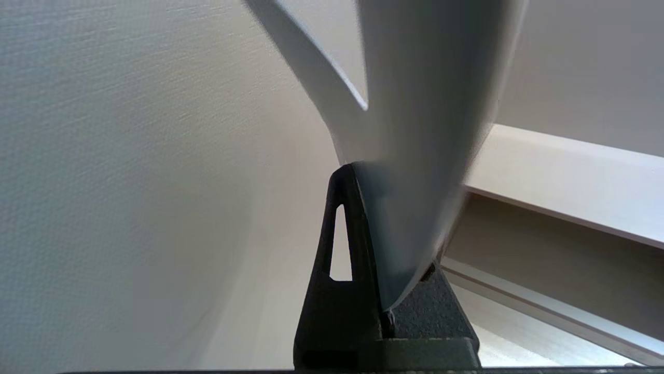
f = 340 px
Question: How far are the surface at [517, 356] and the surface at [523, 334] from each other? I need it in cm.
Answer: It's about 6.3 centimeters.

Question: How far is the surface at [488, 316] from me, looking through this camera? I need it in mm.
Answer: The camera is 941 millimeters from the surface at [488, 316].

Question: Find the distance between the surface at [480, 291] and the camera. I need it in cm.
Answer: About 97.2 centimeters.

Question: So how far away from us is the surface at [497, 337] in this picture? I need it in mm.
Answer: 898 millimeters from the camera.

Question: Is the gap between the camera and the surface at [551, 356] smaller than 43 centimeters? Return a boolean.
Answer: false

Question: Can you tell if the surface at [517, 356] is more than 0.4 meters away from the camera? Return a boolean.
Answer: true

